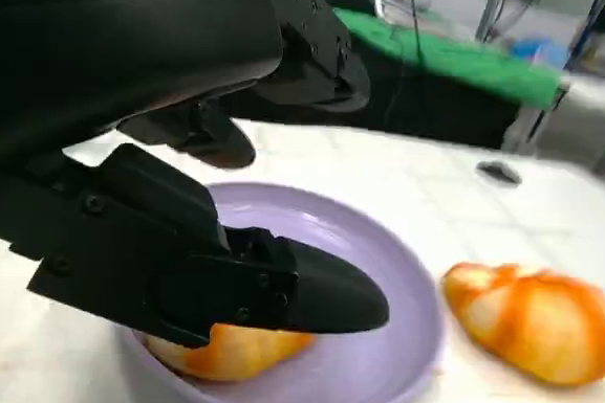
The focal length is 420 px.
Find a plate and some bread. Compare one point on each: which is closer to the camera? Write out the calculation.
Plate: pixel (388, 344), depth ≈ 23.8 cm
Bread: pixel (224, 349), depth ≈ 19.2 cm
Compare the depths: 19.2 < 23.8
Answer: bread
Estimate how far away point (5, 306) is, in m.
0.216
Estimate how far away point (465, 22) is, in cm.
190.9
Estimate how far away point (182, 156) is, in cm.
39.8
